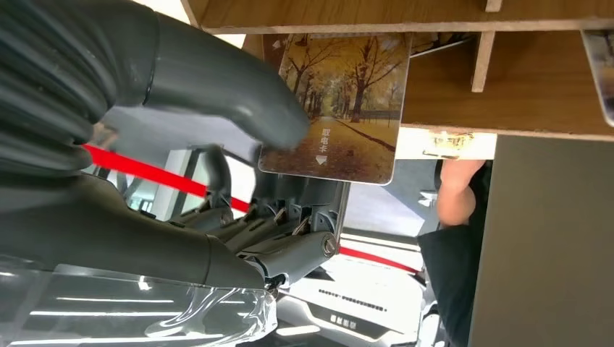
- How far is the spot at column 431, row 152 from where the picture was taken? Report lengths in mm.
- 480 mm
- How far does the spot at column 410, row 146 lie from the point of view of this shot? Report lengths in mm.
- 479 mm
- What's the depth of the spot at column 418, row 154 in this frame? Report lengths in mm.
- 504 mm
